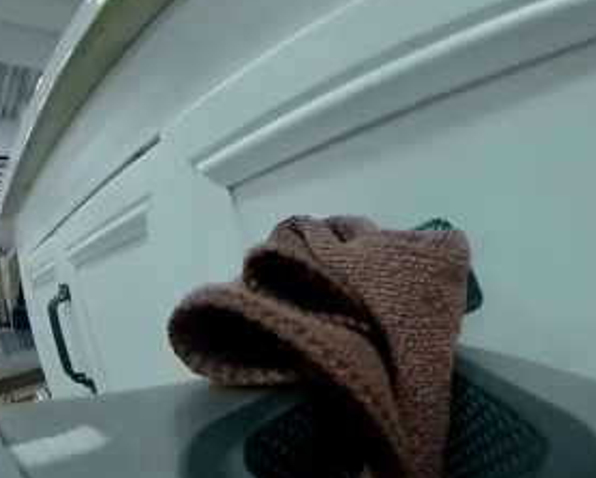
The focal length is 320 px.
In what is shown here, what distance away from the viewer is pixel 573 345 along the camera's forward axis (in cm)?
8.3

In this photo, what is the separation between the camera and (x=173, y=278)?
21.5 centimetres

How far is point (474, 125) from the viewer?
92 mm

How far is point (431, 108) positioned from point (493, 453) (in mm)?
108

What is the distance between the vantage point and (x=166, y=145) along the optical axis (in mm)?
195

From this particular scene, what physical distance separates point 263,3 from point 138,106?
0.13 meters

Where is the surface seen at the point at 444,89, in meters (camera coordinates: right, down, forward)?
(0.048, -0.051, 0.095)

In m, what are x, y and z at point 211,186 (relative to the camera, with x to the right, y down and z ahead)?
(-0.045, -0.026, 0.173)

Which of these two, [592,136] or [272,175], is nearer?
[592,136]

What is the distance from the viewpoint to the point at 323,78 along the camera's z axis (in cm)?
11.8

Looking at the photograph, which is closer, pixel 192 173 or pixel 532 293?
pixel 532 293

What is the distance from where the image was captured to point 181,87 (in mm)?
194

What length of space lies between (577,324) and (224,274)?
0.525 ft

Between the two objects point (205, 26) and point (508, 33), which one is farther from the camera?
point (205, 26)

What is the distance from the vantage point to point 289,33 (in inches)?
5.35

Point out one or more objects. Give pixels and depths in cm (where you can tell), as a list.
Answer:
- white panel (545, 162): 8.0 cm
- cloth (338, 377)

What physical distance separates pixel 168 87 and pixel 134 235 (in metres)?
0.11

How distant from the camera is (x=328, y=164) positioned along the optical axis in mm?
132
